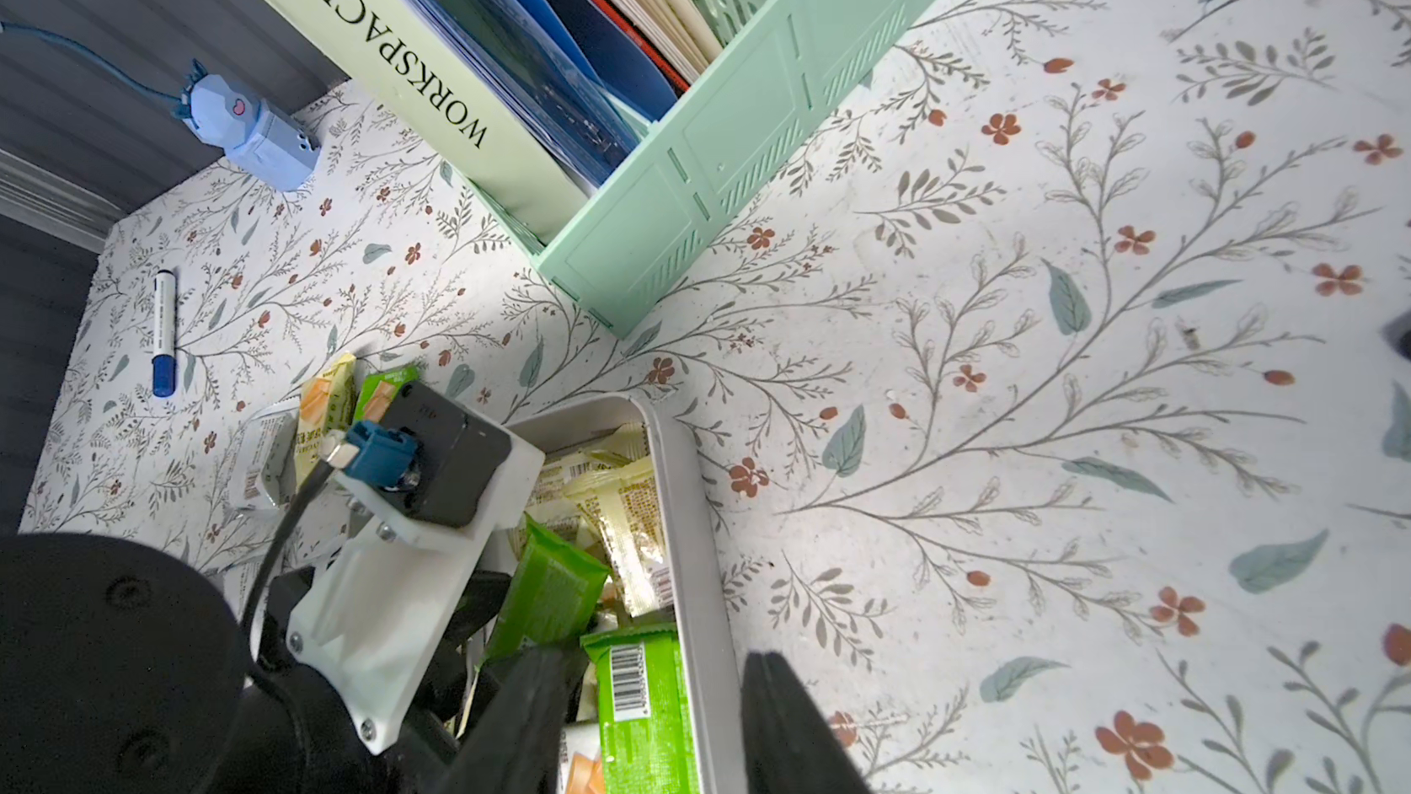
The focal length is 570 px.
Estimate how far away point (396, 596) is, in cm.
18.6
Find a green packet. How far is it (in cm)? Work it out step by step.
Location: (644, 717)
Edges: (600, 745), (692, 734)
Apparent size = √((692 - 600)² + (745 - 734)²) = 93 px
True size ≈ 3.7 cm
Distance from the camera = focal length · true size / apparent size = 570 · 3.7 / 93 = 22.7 cm
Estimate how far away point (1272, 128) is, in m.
0.242
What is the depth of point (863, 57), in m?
0.321
